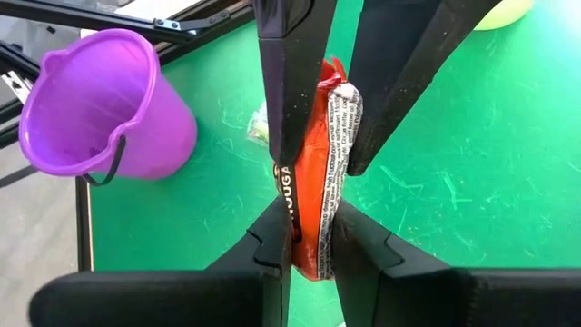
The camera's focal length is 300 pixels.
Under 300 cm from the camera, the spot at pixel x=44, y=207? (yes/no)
yes
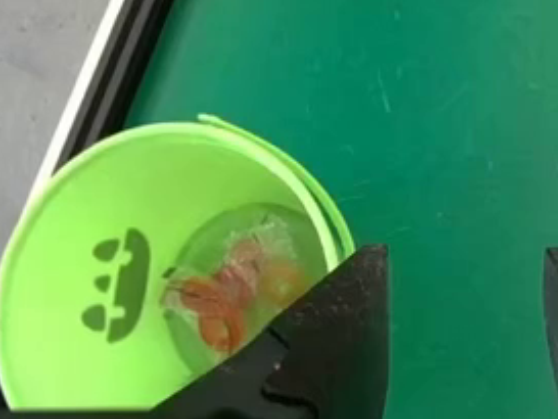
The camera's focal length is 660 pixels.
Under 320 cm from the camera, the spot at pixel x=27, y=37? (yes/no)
yes
